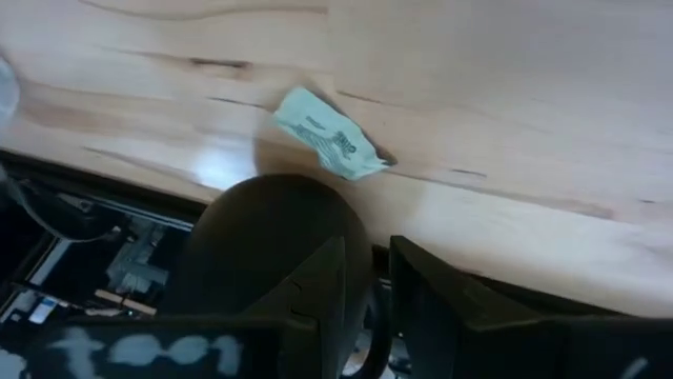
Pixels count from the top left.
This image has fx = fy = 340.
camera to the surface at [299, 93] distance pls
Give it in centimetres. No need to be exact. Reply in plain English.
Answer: The depth of the surface at [299, 93] is 13 centimeters.
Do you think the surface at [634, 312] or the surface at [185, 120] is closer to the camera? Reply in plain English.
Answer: In the depth comparison of the surface at [634, 312] and the surface at [185, 120], the closer one is the surface at [185, 120].
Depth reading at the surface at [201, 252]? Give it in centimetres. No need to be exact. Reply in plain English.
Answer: The camera's distance to the surface at [201, 252] comes out to 16 centimeters.
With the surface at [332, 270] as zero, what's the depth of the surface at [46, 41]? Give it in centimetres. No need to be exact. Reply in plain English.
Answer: The depth gap between the surface at [332, 270] and the farther surface at [46, 41] is 8 centimeters.
